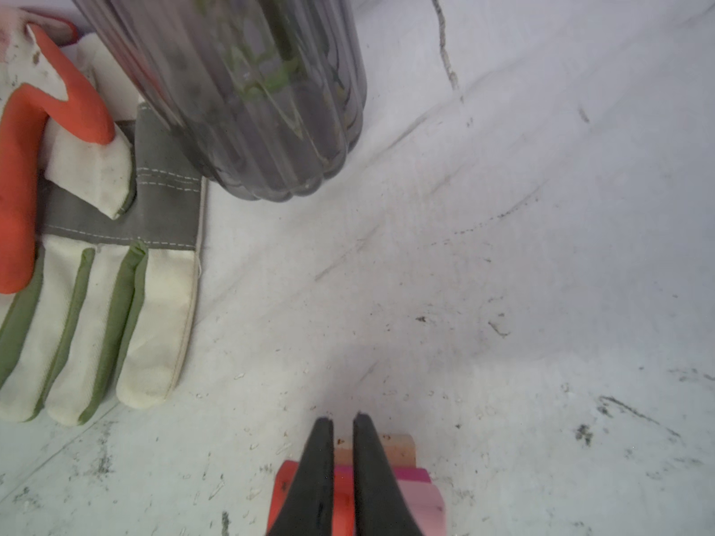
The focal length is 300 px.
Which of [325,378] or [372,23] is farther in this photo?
[372,23]

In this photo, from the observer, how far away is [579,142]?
170 mm

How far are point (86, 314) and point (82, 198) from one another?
6.4 centimetres

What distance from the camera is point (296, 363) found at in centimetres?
15.6

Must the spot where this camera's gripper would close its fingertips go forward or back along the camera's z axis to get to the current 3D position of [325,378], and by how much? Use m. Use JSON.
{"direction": "forward", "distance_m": 0.059}

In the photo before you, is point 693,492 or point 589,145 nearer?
point 693,492

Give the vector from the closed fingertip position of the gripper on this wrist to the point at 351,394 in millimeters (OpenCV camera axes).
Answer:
(3, 11, 57)

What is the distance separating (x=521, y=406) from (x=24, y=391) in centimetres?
25.2

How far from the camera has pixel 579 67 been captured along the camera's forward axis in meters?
0.178

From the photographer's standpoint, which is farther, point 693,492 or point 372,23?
point 372,23

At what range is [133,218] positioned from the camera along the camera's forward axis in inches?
6.33

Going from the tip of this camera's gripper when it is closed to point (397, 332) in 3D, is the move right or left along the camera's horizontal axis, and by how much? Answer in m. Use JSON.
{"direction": "right", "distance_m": 0.027}

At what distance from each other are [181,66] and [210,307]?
0.110 m

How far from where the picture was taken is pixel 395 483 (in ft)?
0.227

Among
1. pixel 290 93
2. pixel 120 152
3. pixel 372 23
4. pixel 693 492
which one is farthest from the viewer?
pixel 372 23

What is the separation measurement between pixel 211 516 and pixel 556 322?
0.190 meters

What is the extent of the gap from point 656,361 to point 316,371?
6.30 inches

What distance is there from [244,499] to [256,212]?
138 millimetres

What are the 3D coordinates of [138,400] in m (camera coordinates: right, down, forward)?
(-0.111, 0.063, 0.147)

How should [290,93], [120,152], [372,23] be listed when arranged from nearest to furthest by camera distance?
[290,93] < [120,152] < [372,23]

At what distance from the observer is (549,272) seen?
15.9cm

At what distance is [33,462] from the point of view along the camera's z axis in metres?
0.153

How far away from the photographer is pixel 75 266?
0.533 feet

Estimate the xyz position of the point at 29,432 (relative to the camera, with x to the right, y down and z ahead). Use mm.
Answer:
(-180, 84, 156)

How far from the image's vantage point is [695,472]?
0.142 metres

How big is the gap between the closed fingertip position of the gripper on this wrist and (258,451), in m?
0.079

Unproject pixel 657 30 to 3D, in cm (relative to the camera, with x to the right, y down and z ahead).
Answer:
(17.0, -12.7, 17.9)
